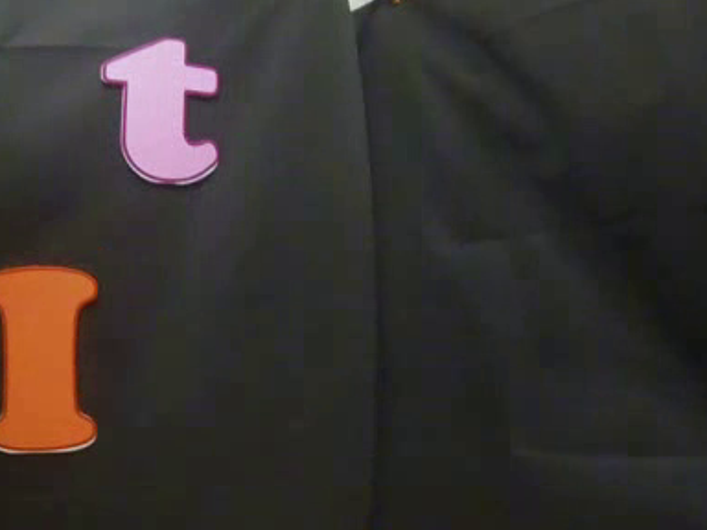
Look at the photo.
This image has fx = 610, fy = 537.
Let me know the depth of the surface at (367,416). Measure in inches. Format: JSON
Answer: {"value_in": 37.1}
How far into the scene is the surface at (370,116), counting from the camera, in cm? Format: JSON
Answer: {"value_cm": 107.8}
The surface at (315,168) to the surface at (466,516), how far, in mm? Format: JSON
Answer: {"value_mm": 680}
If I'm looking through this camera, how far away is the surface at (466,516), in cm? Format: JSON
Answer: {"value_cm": 82.6}
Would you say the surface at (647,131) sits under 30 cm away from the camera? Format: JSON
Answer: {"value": false}
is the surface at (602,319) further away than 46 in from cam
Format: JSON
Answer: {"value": false}
